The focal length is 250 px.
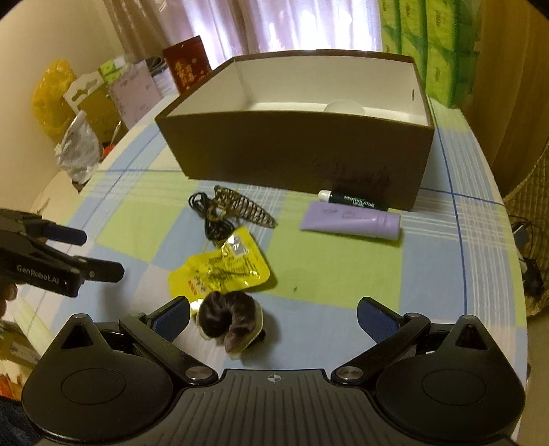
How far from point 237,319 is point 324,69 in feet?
1.402

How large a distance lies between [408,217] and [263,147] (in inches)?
7.41

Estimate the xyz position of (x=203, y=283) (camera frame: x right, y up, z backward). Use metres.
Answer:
(-0.071, -0.047, -0.251)

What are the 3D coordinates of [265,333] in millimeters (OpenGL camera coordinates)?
(-8, -91, -229)

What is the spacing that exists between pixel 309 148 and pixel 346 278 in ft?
0.460

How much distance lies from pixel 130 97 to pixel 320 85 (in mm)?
1147

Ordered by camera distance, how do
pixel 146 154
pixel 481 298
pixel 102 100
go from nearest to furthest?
pixel 481 298 < pixel 146 154 < pixel 102 100

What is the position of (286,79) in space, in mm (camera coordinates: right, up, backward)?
(24, 304, -427)

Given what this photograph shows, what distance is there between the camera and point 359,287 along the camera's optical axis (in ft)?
0.785

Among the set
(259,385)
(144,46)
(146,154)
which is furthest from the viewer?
(144,46)

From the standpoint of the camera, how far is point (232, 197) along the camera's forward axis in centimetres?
31.8

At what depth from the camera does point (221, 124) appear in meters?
0.274

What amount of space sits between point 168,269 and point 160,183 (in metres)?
0.187

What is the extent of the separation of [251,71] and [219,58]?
1.244m

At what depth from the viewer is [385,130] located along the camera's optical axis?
0.676ft

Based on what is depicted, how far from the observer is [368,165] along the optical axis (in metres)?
0.249

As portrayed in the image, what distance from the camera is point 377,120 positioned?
20.1 cm

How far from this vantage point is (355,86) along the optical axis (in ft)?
1.276

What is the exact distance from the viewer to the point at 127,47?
1.317 meters

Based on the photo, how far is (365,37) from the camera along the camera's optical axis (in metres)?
1.016

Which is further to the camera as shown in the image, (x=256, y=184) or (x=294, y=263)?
(x=256, y=184)

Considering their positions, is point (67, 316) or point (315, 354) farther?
point (67, 316)

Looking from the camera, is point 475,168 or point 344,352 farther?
point 475,168
